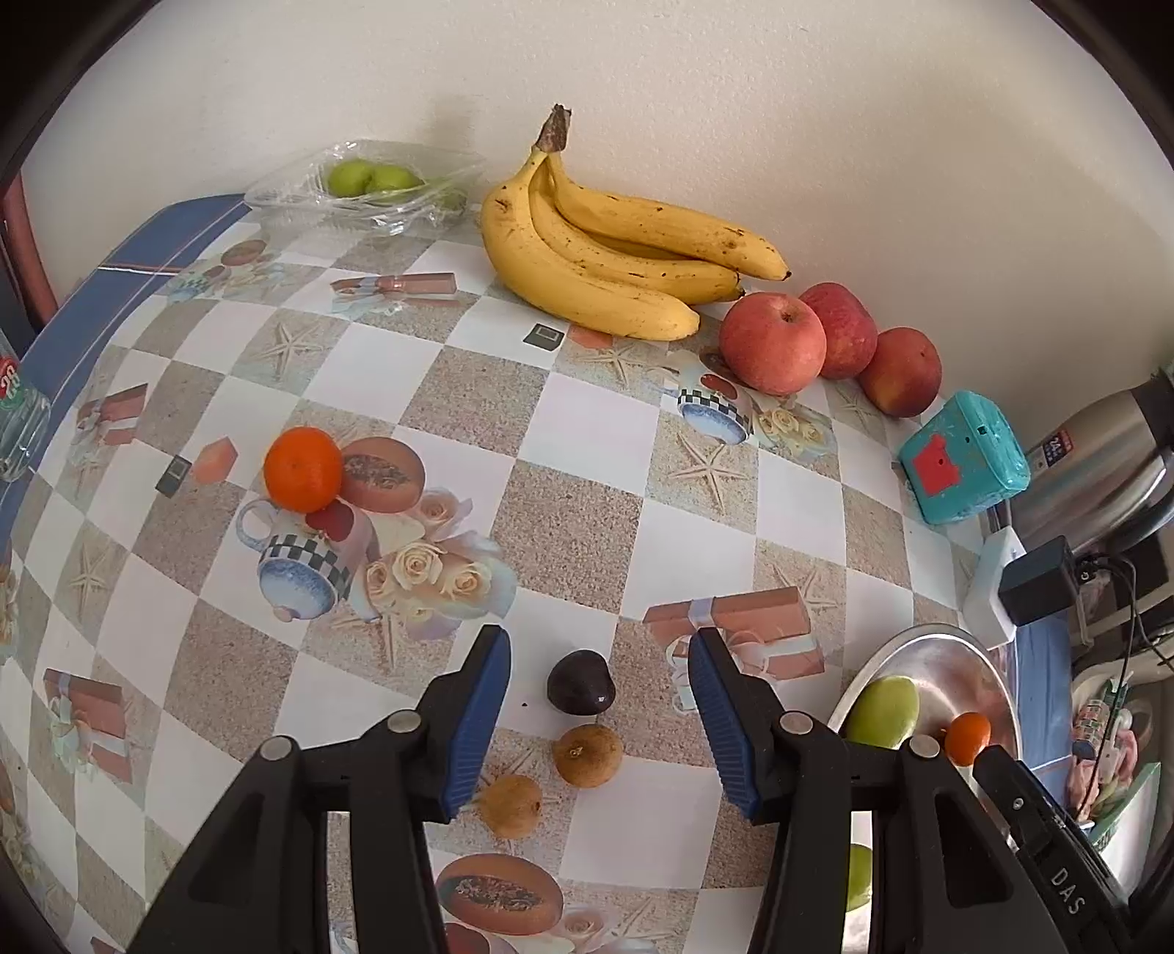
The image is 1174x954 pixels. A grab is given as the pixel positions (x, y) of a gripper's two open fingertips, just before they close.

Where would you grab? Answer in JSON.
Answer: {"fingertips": [[456, 787], [563, 816]]}

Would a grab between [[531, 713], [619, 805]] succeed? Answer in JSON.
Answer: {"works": true}

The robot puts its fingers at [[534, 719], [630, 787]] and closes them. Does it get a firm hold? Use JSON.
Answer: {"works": true}

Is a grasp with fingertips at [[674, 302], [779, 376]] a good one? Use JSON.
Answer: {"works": false, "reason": "finger_hits_object"}

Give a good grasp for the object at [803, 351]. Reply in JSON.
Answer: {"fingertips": [[718, 311], [822, 382]]}

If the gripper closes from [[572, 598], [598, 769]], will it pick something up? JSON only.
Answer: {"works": false, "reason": "blocked"}

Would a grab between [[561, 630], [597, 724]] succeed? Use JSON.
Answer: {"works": false, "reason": "blocked"}

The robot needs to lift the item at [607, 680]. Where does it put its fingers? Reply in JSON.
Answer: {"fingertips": [[519, 681], [633, 693]]}

